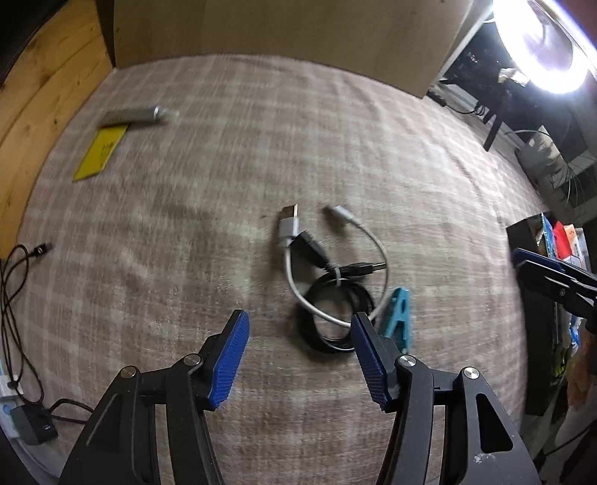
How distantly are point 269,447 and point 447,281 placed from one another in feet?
0.824

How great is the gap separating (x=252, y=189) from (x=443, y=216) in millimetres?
232

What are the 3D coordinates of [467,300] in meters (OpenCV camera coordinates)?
(0.207, 0.060, 0.222)

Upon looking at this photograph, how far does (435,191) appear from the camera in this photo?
0.854 feet

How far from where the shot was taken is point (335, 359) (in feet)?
0.584

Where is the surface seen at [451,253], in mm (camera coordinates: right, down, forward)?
(186, 2, 236)

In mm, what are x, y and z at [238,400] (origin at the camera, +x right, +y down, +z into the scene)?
(-50, 121, 155)

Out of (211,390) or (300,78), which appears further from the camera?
(300,78)

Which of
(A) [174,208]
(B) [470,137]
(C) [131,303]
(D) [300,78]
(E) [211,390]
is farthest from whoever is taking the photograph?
(B) [470,137]

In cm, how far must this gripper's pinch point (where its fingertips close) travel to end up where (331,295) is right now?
6.3

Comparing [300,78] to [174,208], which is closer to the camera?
[174,208]

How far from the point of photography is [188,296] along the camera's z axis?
0.571 ft

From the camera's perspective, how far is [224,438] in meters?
0.141

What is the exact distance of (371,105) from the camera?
0.958 feet

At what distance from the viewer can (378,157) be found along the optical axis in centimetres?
25.7

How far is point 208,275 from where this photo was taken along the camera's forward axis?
0.183m

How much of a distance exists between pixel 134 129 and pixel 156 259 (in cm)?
19.0

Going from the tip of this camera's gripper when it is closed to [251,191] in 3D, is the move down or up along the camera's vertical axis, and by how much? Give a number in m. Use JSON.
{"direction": "up", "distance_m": 0.092}

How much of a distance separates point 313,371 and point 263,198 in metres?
0.162

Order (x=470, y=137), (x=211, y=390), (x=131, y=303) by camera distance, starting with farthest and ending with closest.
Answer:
1. (x=470, y=137)
2. (x=131, y=303)
3. (x=211, y=390)

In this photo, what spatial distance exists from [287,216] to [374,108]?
0.813 feet

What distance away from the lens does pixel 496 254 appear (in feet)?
0.841

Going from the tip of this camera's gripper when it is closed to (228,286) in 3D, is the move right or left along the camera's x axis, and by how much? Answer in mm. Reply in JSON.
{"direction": "left", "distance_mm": 58}

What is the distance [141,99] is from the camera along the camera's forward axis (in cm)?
22.7

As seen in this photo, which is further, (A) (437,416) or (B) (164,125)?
(B) (164,125)

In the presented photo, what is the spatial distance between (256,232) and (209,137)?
0.428 feet

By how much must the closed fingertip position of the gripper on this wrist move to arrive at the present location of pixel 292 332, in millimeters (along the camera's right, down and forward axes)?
(-5, 31, 50)
